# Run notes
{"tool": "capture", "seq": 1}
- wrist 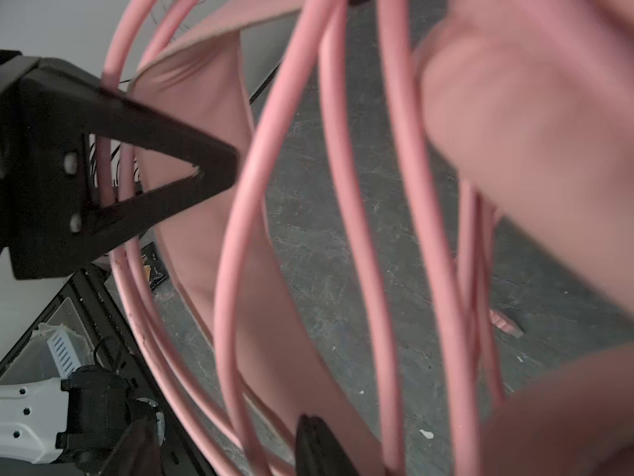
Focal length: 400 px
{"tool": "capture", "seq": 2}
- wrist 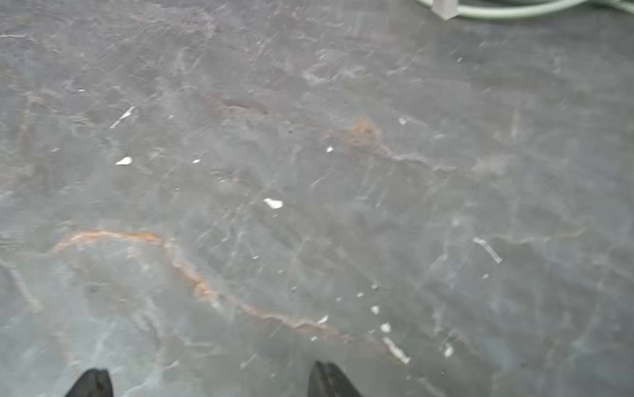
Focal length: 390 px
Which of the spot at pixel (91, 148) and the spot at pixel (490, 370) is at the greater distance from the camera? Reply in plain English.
Of the spot at pixel (91, 148) and the spot at pixel (490, 370), the more distant from the viewpoint is the spot at pixel (91, 148).

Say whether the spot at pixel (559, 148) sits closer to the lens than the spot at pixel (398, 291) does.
No

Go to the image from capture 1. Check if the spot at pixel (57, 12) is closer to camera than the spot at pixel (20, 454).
No

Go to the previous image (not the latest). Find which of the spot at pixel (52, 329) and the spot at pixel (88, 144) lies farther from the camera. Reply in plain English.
Of the spot at pixel (52, 329) and the spot at pixel (88, 144), the one sitting further away is the spot at pixel (52, 329).

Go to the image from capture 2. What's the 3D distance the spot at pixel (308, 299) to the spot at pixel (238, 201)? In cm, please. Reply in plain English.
The distance of the spot at pixel (308, 299) from the spot at pixel (238, 201) is about 7.2 cm.

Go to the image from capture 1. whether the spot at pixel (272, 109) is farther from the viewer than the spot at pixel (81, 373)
No

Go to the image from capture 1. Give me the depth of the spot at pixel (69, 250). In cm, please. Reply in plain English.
Seen from the camera, the spot at pixel (69, 250) lies at a depth of 12.7 cm.

